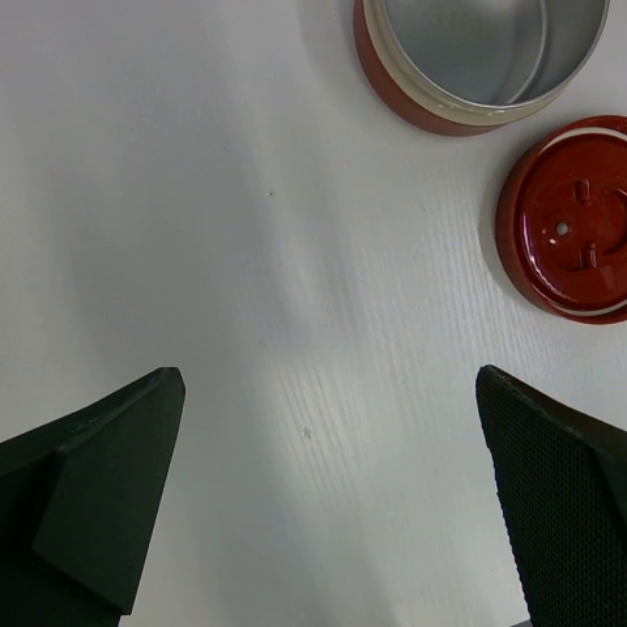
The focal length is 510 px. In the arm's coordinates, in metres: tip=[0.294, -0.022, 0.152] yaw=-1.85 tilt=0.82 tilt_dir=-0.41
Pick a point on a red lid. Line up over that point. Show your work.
Red lid: pixel (597, 218)
Spot straight below the gripper: (294, 333)
Error right in the image ≈ 0.178 m
Error up in the image ≈ 0.066 m
Image right, in the arm's axes = (cos(yaw), sin(yaw)) = (cos(-1.85), sin(-1.85)) = (-0.276, -0.961)
Image up, in the arm's axes = (-sin(yaw), cos(yaw)) = (0.961, -0.276)
Move = error right × image right + error up × image up = 0.178 × (-0.276, -0.961) + 0.066 × (0.961, -0.276) = (0.014, -0.189) m
Goal = tip + move = (0.294, -0.022) + (0.014, -0.189) = (0.308, -0.211) m
Length of the move = √(0.014² + (-0.189)²) = 0.190 m
Lined up before the move (within 0.02 m)? 0.190 ≥ 0.02, so no
